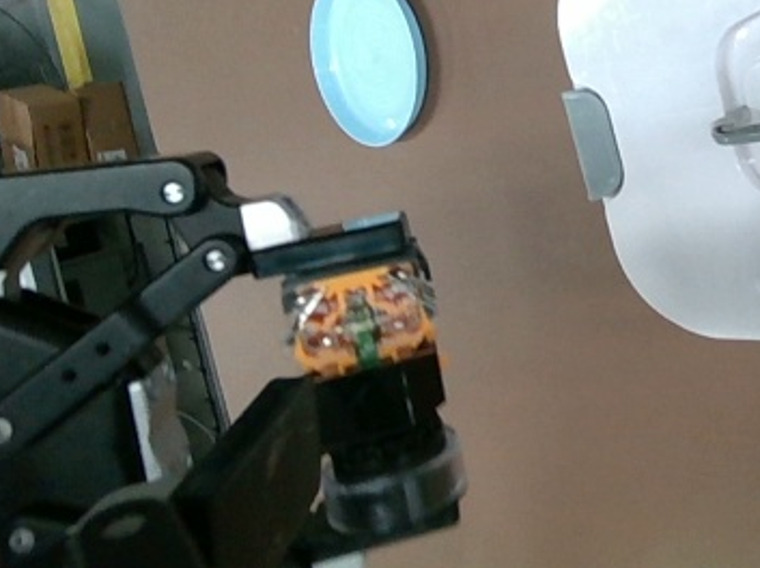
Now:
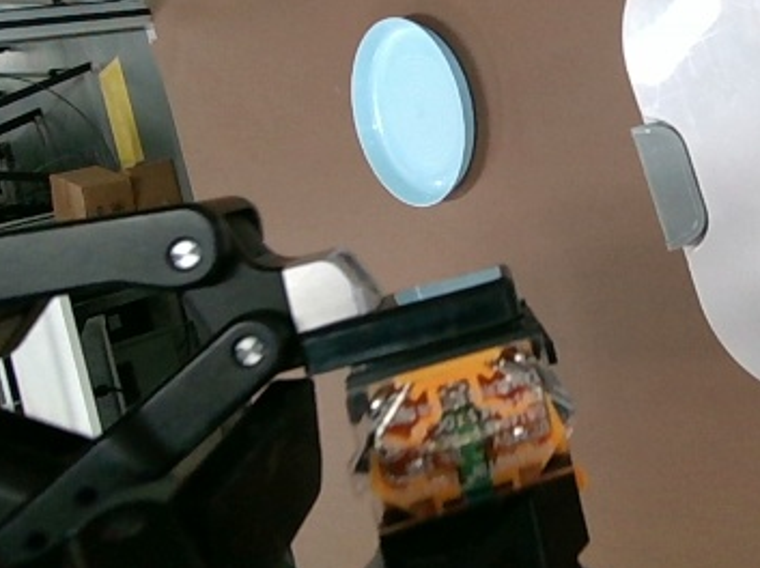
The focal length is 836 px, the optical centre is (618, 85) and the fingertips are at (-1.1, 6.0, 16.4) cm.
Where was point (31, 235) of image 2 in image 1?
[66, 173]
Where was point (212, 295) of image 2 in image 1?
[189, 221]
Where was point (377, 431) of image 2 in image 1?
[302, 318]
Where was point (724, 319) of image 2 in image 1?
[633, 261]
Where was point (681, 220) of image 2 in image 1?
[601, 175]
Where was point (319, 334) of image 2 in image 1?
[265, 252]
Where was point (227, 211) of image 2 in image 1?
[203, 164]
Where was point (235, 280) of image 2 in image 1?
[206, 212]
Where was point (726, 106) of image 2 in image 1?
[644, 79]
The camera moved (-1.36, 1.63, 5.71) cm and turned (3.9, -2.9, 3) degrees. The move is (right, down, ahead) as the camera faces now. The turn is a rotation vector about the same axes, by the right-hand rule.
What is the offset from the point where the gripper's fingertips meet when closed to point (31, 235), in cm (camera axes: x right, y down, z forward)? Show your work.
In image 1: (66, 173)
Lens distortion: small
Corrected for the turn = (66, 173) rotated by (-3.9, 2.9, -3) degrees = (126, 255)
Disparity in x = 126 - 31 = 95 px
Pixels from centre = 126 - 618 = -492 px
Depth = (focal length * move right - pixels from centre * move ahead) / disparity = (836 * (-1.36) - (-492) * 5.71) / 95 = (-1136.96 - (-2809.32)) / 95 = 1672.36 / 95 = 17.6 cm
Right of the camera = (x - centre x) * depth / focal length = (31 - 618) * 17.6 / 836 = -12.4 cm
Down from the camera = (y - centre y) * depth / focal length = (235 - 85) * 17.6 / 836 = 3.2 cm
Offset = (right, down, depth) - fingertips = (-12.4, 3.2, 17.6) - (-1.1, 6.0, 16.4) = (-11.3, -2.8, 1.2) cm
Between the fingers? no
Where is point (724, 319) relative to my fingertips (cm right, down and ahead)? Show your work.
In image 1: (633, 261)
Lens distortion: small
Corrected for the turn = (633, 261) rotated by (-3.9, 2.9, -3) degrees = (687, 320)
Disparity in x = 687 - 724 = -37 px
Pixels from centre = 687 - 618 = 69 px
Depth = (focal length * move right - pixels from centre * move ahead) / disparity = (836 * (-1.36) - 69 * 5.71) / (-37) = (-1136.96 - 393.99) / (-37) = -1530.95 / (-37) = 41.4 cm
Right of the camera = (x - centre x) * depth / focal length = (724 - 618) * 41.4 / 836 = 5.2 cm
Down from the camera = (y - centre y) * depth / focal length = (319 - 85) * 41.4 / 836 = 11.6 cm
Offset = (right, down, depth) - fingertips = (5.2, 11.6, 41.4) - (-1.1, 6.0, 16.4) = (6.3, 5.6, 25.0) cm
Between the fingers? no
